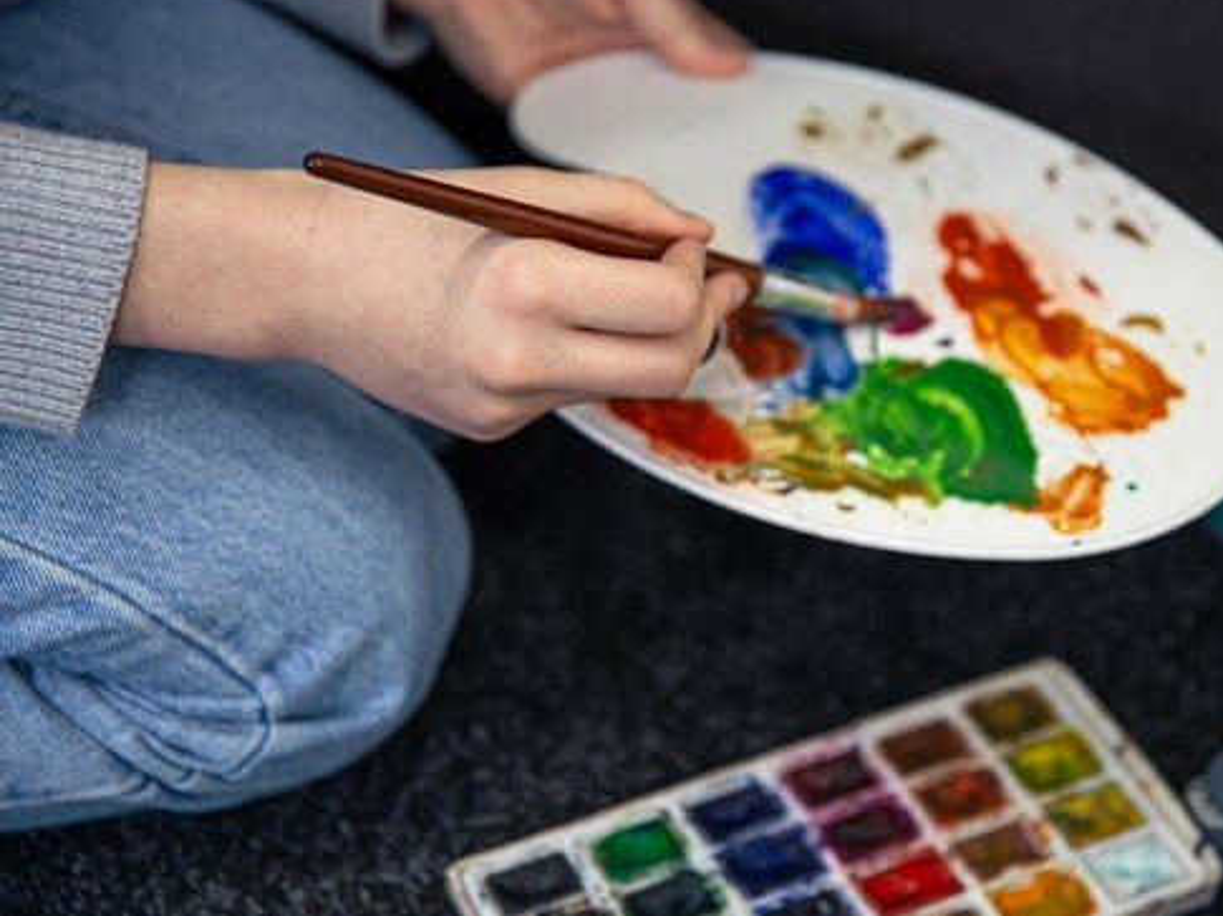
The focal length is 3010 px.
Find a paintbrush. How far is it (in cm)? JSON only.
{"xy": [616, 243], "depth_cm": 81.5}
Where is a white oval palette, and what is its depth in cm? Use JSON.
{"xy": [919, 198], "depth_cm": 94.6}
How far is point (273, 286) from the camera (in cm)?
82.8
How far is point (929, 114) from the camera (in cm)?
97.7
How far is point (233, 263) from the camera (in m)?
0.827
